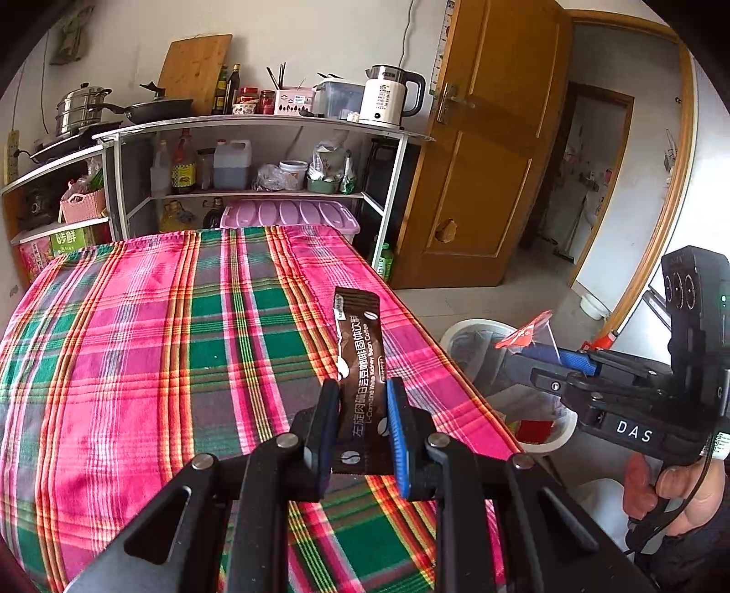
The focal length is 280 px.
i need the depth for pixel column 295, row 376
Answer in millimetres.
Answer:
I'd say 234 millimetres.
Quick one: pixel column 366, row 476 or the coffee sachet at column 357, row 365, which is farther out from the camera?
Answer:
Pixel column 366, row 476 is further away.
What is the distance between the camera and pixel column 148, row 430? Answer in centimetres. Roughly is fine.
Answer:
Close to 16 centimetres.
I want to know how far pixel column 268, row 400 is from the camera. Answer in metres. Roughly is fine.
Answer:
Close to 0.21 metres.
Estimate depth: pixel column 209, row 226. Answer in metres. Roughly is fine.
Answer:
It's about 1.10 metres away.
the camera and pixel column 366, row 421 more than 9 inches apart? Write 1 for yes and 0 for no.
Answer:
0
